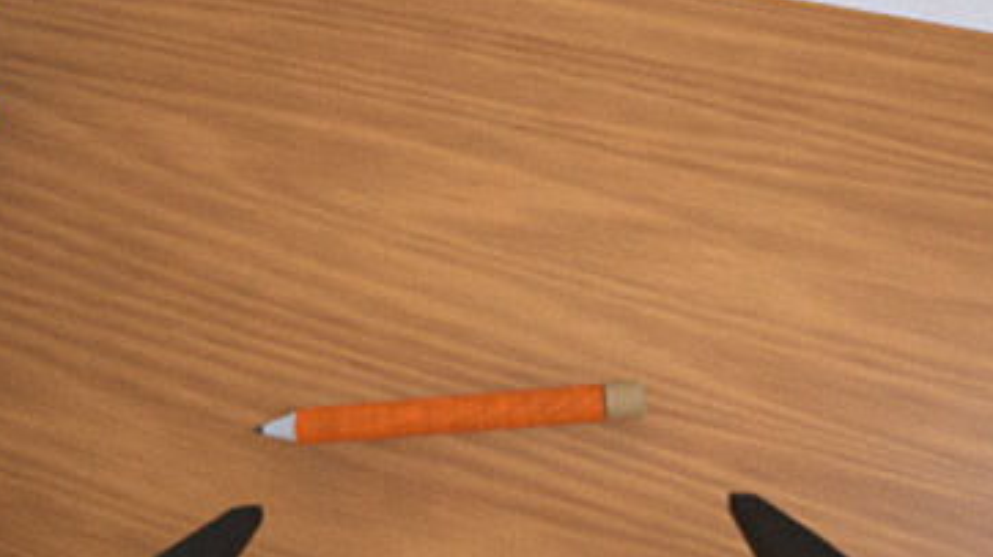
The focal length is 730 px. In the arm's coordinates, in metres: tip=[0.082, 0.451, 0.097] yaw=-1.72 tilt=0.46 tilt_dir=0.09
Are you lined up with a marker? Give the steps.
Marker: at (462, 412)
Spot straight below the gripper: (551, 500)
Offset right in the image: about -0.029 m
Offset up in the image: about 0.029 m
Image right, in the arm's axes = (cos(yaw), sin(yaw)) = (cos(-1.72), sin(-1.72)) = (-0.149, -0.989)
Image up, in the arm's axes = (-sin(yaw), cos(yaw)) = (0.989, -0.149)
Move = offset right * image right + offset up * image up = -0.029 * (-0.149, -0.989) + 0.029 * (0.989, -0.149) = (0.033, 0.024) m
Target = tip + move = (0.082, 0.451) + (0.033, 0.024) = (0.115, 0.475) m
Distance to move = sqrt(0.033^2 + 0.024^2) = 0.041 m
Lined up (within 0.02 m)? 0.041 >= 0.02, so no
